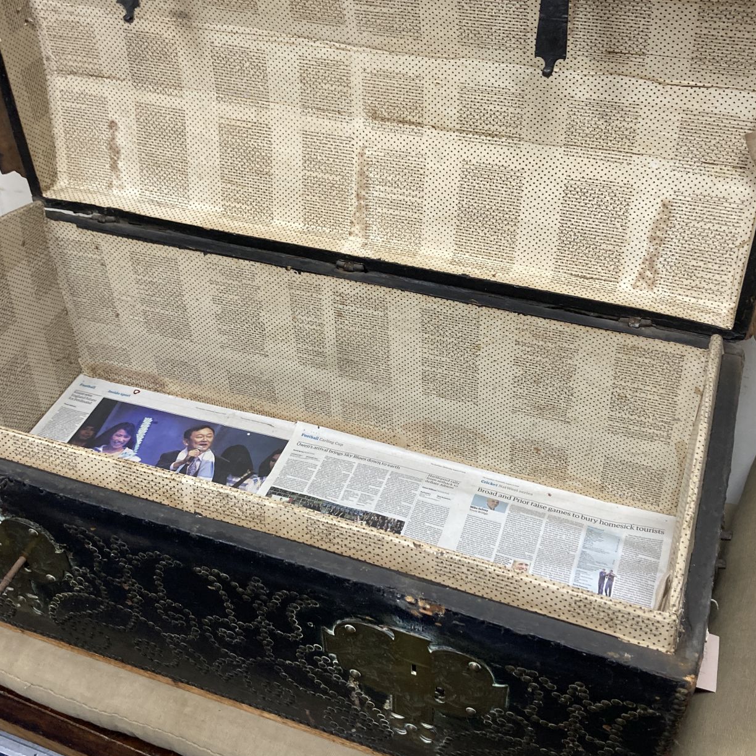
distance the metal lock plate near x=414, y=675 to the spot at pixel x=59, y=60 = 0.99m
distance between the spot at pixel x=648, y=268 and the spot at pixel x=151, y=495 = 0.68m
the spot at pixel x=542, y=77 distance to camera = 1.45m
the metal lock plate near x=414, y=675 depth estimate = 1.29m
